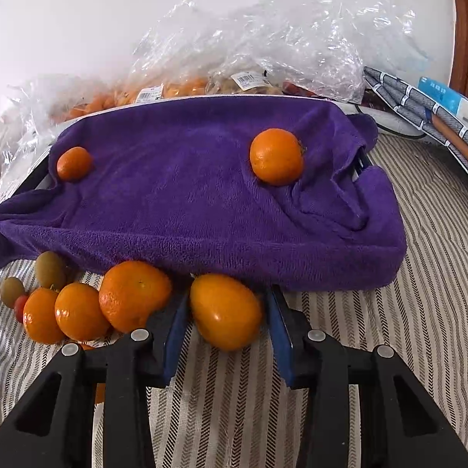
Q: In 'from the camera, the larger orange at x=133, y=290 is on the ___ of the glossy yellow-orange oval fruit at x=227, y=313', which option is incorrect, right or left?
A: right
Q: If a line-scan sensor read this frame column by column starting from the right edge, which would it capture first, the larger orange at x=133, y=290 or the glossy yellow-orange oval fruit at x=227, y=313?
A: the glossy yellow-orange oval fruit
